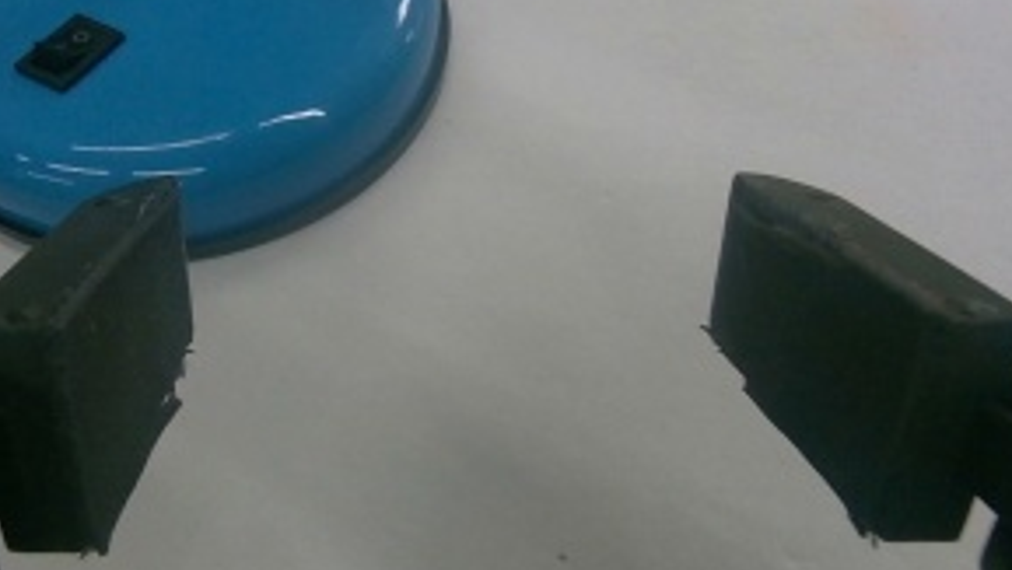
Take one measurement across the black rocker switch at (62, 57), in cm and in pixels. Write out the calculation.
Actual span ~ 2.1 cm
Endpoints: (36, 81), (102, 23)
Span in pixels = sqrt((102 - 36)**2 + (81 - 23)**2) = 88 px
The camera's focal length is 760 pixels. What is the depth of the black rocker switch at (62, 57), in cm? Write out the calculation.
Distance = focal length * actual span / span in pixels = 760 * 2.1 / 88 = 18.1 cm
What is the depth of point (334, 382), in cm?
15.6
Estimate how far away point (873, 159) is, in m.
0.184
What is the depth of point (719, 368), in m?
0.155
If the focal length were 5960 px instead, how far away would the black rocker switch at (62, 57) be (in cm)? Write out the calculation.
Distance = focal length * actual span / span in pixels = 5960 * 2.1 / 88 = 142.2 cm
